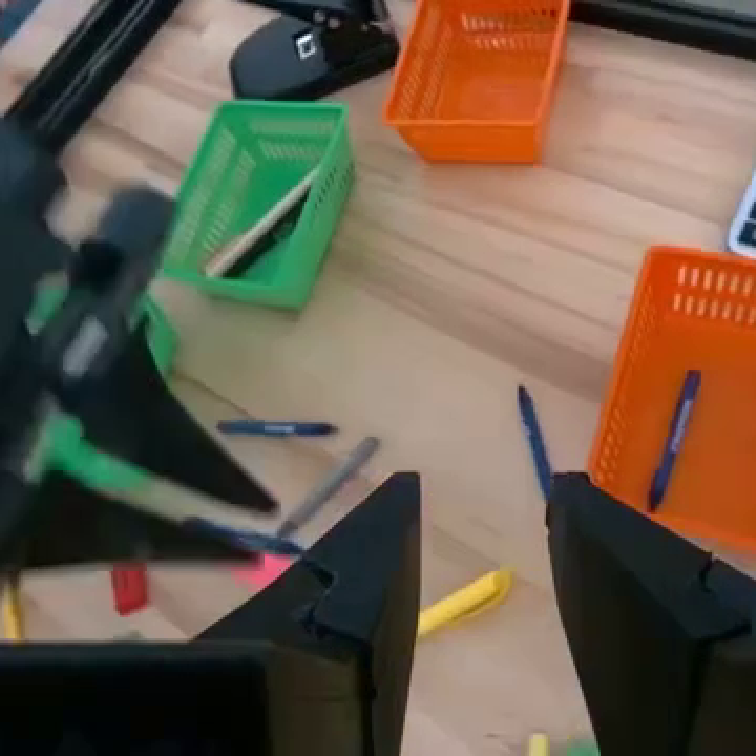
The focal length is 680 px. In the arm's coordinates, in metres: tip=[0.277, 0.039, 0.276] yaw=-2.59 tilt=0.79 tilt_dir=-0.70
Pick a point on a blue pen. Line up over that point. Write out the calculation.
Blue pen: at (675, 439)
Where the gripper would land: (608, 611)
Gap right in the picture ≈ 0.046 m
Gap up in the picture ≈ 0.092 m
Picture right, in the arm's axes = (cos(yaw), sin(yaw)) = (cos(-2.59), sin(-2.59)) = (-0.852, -0.524)
Picture up, in the arm's axes = (-sin(yaw), cos(yaw)) = (0.524, -0.852)
Move = gap right × picture right + gap up × picture up = 0.046 × (-0.852, -0.524) + 0.092 × (0.524, -0.852) = (0.009, -0.102) m
Goal = tip + move = (0.277, 0.039) + (0.009, -0.102) = (0.286, -0.063) m
Distance to move = √(0.009² + (-0.102)²) = 0.102 m
Already lined up (within 0.02 m)? 0.102 ≥ 0.02, so no
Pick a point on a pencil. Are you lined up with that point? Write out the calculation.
Pencil: at (265, 221)
Where the gripper would land: (608, 611)
Gap right in the picture ≈ -0.223 m
Gap up in the picture ≈ 0.279 m
Picture right, in the arm's axes = (cos(yaw), sin(yaw)) = (cos(-2.59), sin(-2.59)) = (-0.852, -0.524)
Picture up, in the arm's axes = (-sin(yaw), cos(yaw)) = (0.524, -0.852)
Move = gap right × picture right + gap up × picture up = -0.223 × (-0.852, -0.524) + 0.279 × (0.524, -0.852) = (0.336, -0.121) m
Goal = tip + move = (0.277, 0.039) + (0.336, -0.121) = (0.613, -0.082) m
Distance to move = √(0.336² + (-0.121)²) = 0.357 m
Lined up (within 0.02 m)? 0.357 ≥ 0.02, so no
